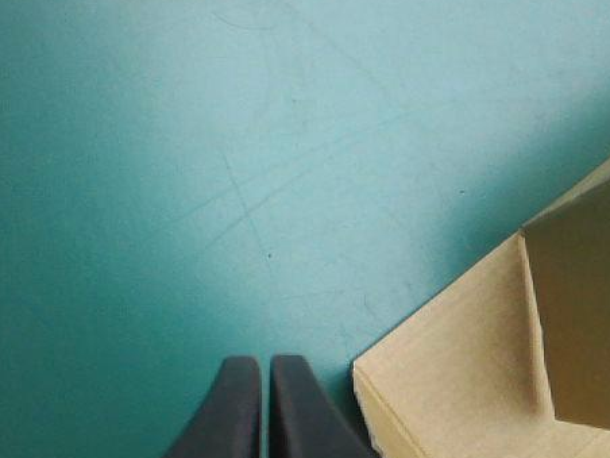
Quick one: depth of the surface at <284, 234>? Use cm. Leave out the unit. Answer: 31.3
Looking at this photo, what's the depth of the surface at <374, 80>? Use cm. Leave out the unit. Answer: 32.9
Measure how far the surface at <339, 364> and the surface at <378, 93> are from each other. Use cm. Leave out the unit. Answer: 13.1
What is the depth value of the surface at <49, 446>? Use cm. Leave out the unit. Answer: 28.7
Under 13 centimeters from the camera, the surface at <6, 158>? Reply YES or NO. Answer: NO
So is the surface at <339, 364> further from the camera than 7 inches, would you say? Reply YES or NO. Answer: YES
